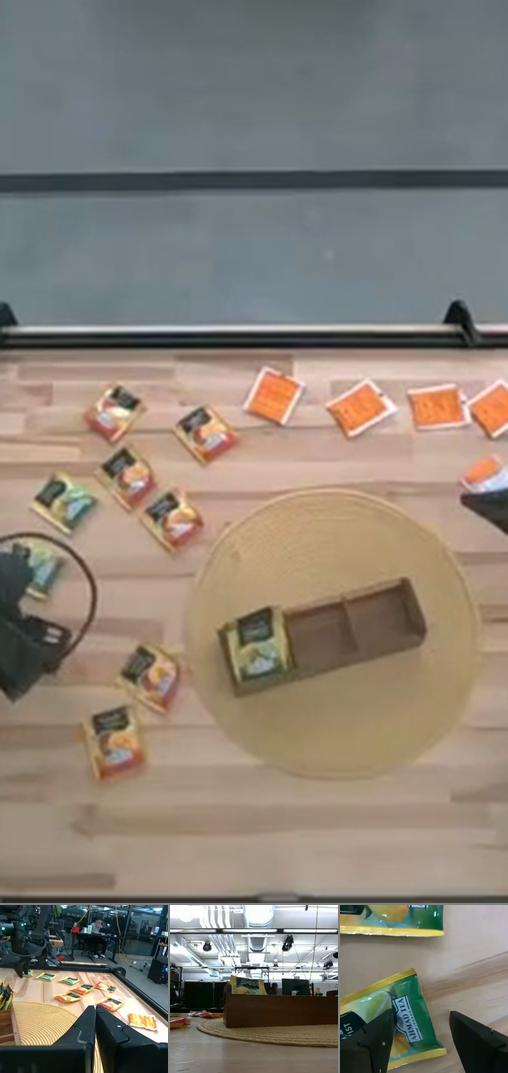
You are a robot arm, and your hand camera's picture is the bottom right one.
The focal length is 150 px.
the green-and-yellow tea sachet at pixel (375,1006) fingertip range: 37 mm
